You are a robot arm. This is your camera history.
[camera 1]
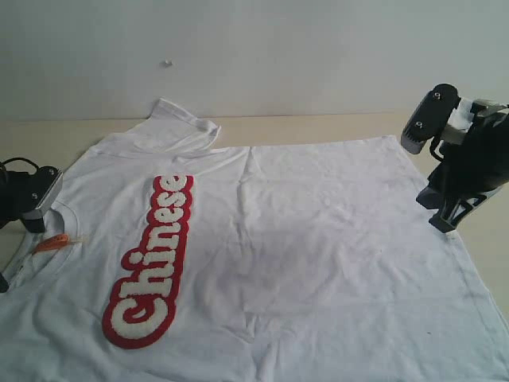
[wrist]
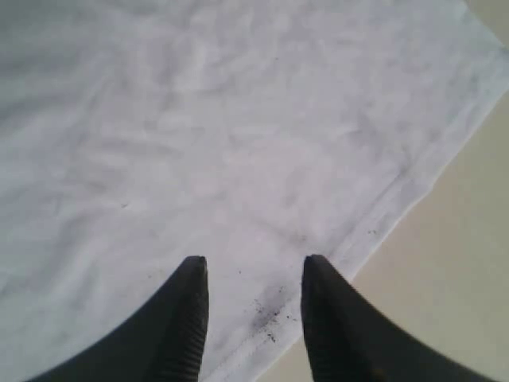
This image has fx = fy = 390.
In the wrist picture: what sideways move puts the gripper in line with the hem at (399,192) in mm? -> right: 95 mm
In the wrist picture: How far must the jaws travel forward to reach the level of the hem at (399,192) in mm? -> 136 mm
